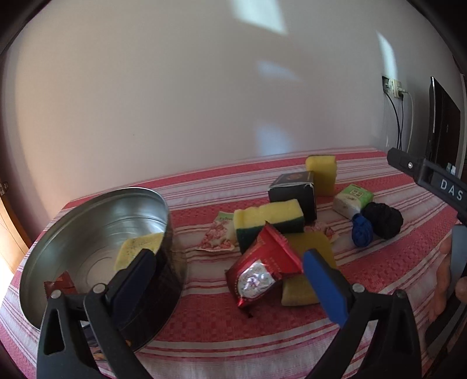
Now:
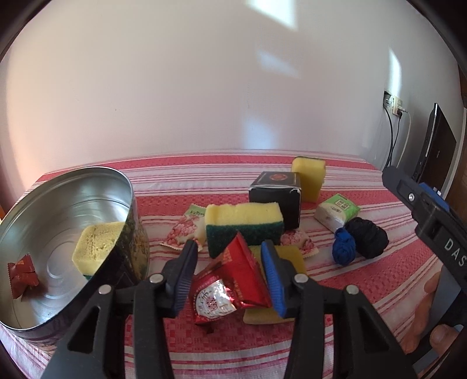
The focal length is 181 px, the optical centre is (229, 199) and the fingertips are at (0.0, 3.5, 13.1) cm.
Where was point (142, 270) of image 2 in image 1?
[182, 273]
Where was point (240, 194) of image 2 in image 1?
[262, 198]
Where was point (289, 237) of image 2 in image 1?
[312, 228]
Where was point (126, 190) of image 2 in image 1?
[158, 206]
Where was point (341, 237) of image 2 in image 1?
[357, 222]
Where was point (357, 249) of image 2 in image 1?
[374, 231]
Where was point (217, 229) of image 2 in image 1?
[245, 231]
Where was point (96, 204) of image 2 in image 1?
[130, 222]
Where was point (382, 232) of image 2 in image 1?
[396, 211]
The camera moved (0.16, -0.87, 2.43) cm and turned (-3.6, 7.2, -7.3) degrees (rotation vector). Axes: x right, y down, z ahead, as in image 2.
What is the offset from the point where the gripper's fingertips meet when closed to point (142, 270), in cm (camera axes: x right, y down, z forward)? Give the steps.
Match in image 1: (182, 273)
Lens distortion: too large to triangulate
Estimated depth ≈ 14.5 cm
Right of the camera ≈ -8.1 cm
Down from the camera ≈ 6.6 cm
Offset = (right, down, depth) - fingertips = (-8.1, 6.6, 14.5) - (0.0, 3.5, 13.1) = (-8.1, 3.1, 1.4) cm
Between the fingers? no
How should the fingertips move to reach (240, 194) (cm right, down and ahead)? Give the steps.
Match in image 1: (262, 198)
Lens distortion: small
With the camera's turn undone = (262, 198) rotated by (3.6, -7.2, 7.3) degrees = (240, 189)
Shift in y = 189 - 194 = -5 px, too small to triangulate
Estimated depth ≈ 28.0 cm
Right of the camera = (x - centre x) · depth / focal length = (240 - 229) · 28.0 / 181 = 1.7 cm
Down from the camera = (y - centre y) · depth / focal length = (194 - 199) · 28.0 / 181 = -0.8 cm
Offset = (right, down, depth) - fingertips = (1.7, -0.8, 28.0) - (0.0, 3.5, 13.1) = (1.7, -4.3, 14.9) cm
Between the fingers? no
